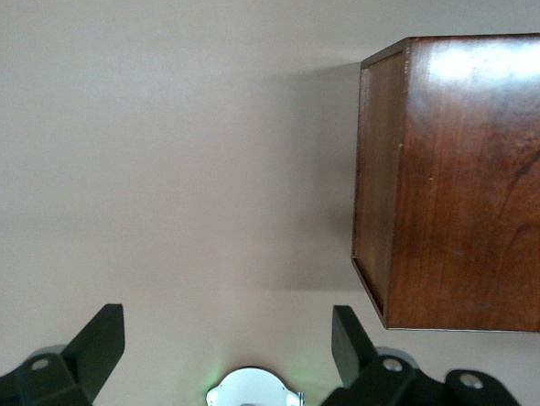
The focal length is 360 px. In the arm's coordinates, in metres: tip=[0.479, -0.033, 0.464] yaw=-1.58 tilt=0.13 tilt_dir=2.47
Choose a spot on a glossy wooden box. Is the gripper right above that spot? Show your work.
Glossy wooden box: at (447, 224)
Where the gripper would land: (265, 175)
Error right in the image ≈ 0.217 m
Error up in the image ≈ -0.028 m
Image right, in the arm's axes = (cos(yaw), sin(yaw)) = (cos(-1.58), sin(-1.58)) = (-0.009, -1.000)
Image up, in the arm's axes = (-sin(yaw), cos(yaw)) = (1.000, -0.009)
Move = error right × image right + error up × image up = 0.217 × (-0.009, -1.000) + (-0.028) × (1.000, -0.009) = (-0.030, -0.217) m
New position = tip + move = (0.479, -0.033) + (-0.030, -0.217) = (0.449, -0.250) m
Length of the move = √((-0.030)² + (-0.217)²) = 0.219 m
Lined up (within 0.02 m)? 0.219 ≥ 0.02, so no
